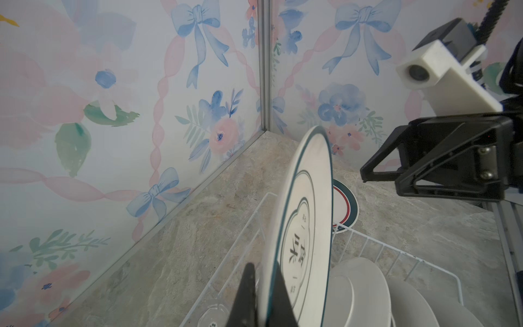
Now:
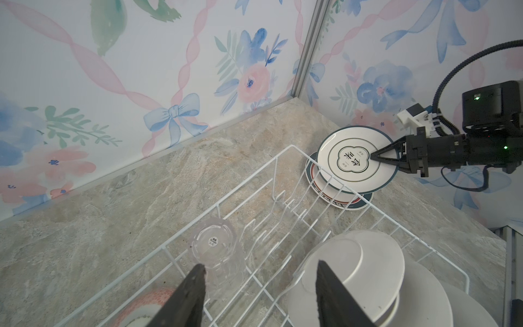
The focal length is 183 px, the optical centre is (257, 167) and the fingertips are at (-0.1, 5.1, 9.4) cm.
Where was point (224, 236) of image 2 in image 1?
[222, 317]
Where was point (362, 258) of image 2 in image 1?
[353, 298]
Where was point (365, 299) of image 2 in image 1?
out of view
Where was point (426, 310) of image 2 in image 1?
out of view
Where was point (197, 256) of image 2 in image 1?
out of view
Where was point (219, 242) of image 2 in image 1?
[218, 325]
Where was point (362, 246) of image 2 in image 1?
[352, 281]
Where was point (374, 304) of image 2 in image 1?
out of view
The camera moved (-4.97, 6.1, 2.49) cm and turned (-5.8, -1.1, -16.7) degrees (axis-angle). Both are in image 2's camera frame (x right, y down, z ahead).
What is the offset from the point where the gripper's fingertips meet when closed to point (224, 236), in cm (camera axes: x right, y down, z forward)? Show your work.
Same point in image 1: (222, 317)
Lens distortion: small, but non-square pixels can throw off triangulation
Estimated depth: about 25.3 cm
Right of the camera: about -4.5 cm
Down from the camera: about 8.8 cm
Offset = (right, down, depth) - fingertips = (-4.5, 8.8, 25.3) - (-0.1, 5.1, 9.4) = (-4.4, 3.7, 15.9) cm
Between the fingers? no
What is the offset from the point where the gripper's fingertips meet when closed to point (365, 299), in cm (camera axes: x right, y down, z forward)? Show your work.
Same point in image 1: out of view, so can't triangulate
Estimated depth: about 20.1 cm
Right of the camera: about 11.9 cm
Down from the camera: about 13.5 cm
Offset = (right, down, depth) - fingertips = (11.9, 13.5, 20.1) - (-0.1, 5.1, 9.4) = (12.0, 8.4, 10.7) cm
Between the fingers? no
